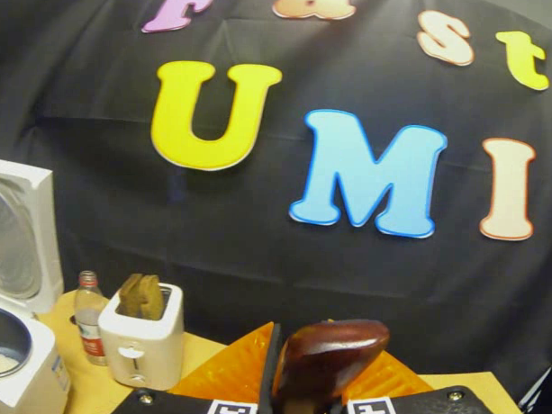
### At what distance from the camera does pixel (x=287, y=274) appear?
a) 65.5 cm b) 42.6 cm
a

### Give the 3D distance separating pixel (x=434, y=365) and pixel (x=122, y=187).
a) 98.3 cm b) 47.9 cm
a

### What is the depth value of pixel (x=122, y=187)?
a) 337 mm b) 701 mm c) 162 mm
b

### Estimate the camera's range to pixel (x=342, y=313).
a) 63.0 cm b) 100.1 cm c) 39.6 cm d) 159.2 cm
a

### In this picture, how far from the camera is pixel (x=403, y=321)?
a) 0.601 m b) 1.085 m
a

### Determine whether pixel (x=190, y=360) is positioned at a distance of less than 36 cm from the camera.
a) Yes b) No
b

